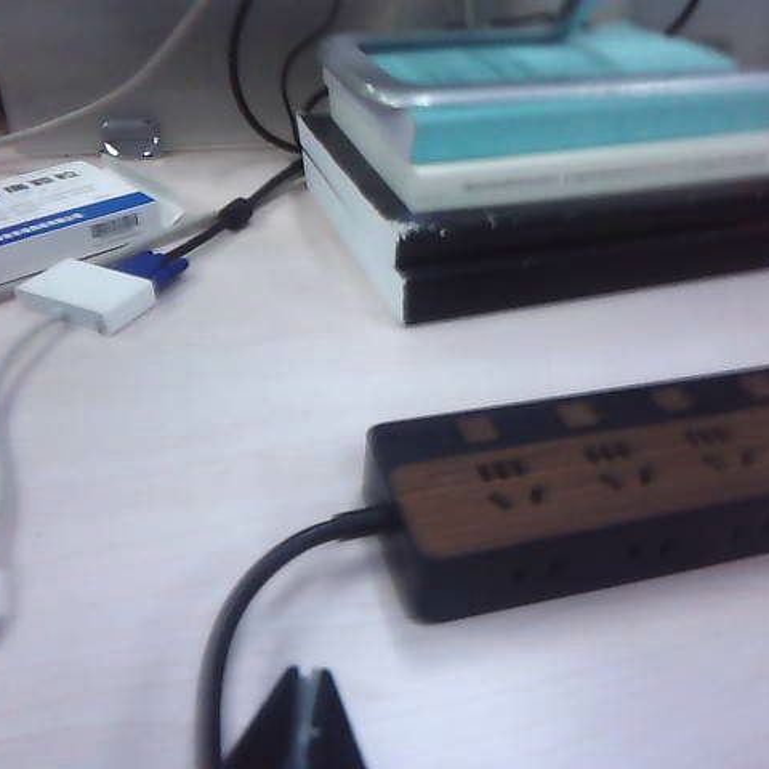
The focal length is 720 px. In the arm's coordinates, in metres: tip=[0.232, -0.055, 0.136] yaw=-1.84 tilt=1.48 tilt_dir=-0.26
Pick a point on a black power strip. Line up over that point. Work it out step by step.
Black power strip: at (622, 483)
Spot straight below the gripper: below the picture
Offset right in the picture ≈ 0.090 m
Offset up in the picture ≈ 0.134 m
Picture right, in the arm's axes = (cos(yaw), sin(yaw)) = (cos(-1.84), sin(-1.84)) = (-0.266, -0.964)
Picture up, in the arm's axes = (-sin(yaw), cos(yaw)) = (0.964, -0.266)
Move = offset right * picture right + offset up * picture up = 0.090 * (-0.266, -0.964) + 0.134 * (0.964, -0.266) = (0.105, -0.122) m
New position = tip + move = (0.232, -0.055) + (0.105, -0.122) = (0.337, -0.177) m
Length of the move = sqrt(0.105^2 + (-0.122)^2) = 0.161 m
Already lined up (within 0.02 m)? 0.161 >= 0.02, so no
